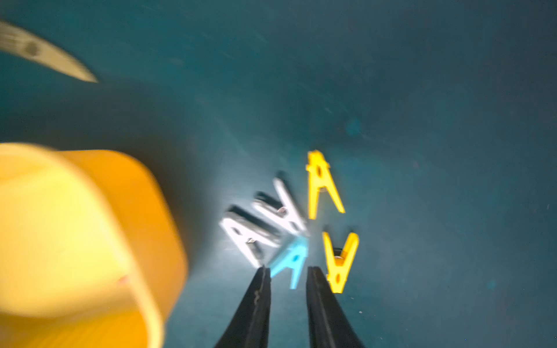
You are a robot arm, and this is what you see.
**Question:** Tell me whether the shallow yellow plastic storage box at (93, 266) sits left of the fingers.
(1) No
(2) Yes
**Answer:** (2) Yes

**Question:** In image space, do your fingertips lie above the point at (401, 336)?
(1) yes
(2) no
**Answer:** (1) yes

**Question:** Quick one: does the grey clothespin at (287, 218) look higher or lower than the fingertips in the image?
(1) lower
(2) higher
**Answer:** (2) higher

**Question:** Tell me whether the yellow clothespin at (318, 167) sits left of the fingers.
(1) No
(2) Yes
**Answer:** (1) No

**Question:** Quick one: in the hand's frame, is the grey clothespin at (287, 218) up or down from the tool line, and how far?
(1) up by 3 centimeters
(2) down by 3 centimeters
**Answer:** (2) down by 3 centimeters

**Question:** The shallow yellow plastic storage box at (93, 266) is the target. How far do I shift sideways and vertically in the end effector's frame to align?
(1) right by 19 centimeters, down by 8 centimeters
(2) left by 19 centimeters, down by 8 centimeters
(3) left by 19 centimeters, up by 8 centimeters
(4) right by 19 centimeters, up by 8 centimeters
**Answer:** (2) left by 19 centimeters, down by 8 centimeters

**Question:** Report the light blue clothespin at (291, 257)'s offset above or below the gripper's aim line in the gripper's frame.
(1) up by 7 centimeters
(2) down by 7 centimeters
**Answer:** (2) down by 7 centimeters

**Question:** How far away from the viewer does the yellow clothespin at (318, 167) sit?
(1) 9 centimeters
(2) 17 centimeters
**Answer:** (2) 17 centimeters

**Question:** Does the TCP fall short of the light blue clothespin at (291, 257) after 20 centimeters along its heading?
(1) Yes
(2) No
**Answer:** (2) No

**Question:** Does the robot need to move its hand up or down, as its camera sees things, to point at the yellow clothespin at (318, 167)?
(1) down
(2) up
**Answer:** (2) up

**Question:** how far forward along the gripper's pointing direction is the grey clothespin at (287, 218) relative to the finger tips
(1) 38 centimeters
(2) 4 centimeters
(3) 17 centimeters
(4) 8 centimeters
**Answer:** (4) 8 centimeters

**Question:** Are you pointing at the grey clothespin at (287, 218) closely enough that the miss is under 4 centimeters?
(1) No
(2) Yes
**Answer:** (2) Yes

